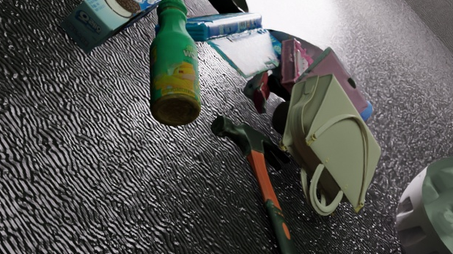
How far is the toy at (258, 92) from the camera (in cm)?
113.5
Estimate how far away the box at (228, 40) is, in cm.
112.2
